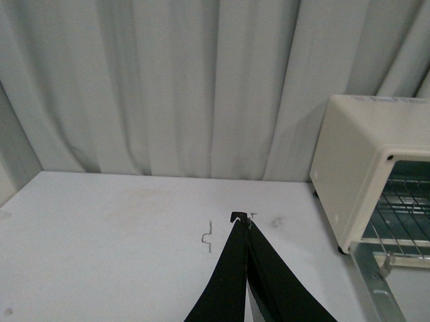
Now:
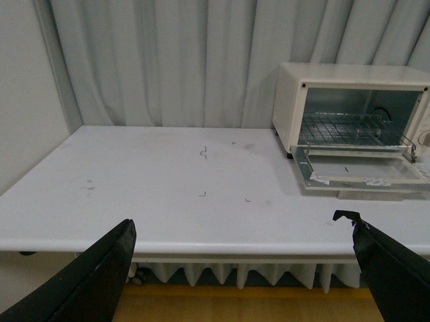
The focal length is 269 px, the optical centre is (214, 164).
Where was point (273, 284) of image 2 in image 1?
hidden
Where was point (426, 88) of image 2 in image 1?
out of view
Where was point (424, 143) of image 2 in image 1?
out of view
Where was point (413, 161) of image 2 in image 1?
out of view
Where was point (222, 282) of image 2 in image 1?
hidden
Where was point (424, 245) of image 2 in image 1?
out of view
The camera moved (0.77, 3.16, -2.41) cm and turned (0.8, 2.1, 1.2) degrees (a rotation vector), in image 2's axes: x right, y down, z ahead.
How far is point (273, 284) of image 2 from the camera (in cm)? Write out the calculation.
Match in image 1: hidden, so can't triangulate
Depth by eye ≈ 92.6 cm
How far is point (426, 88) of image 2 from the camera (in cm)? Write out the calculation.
Match in image 1: out of view, so can't triangulate
Depth by eye ≈ 56.7 cm
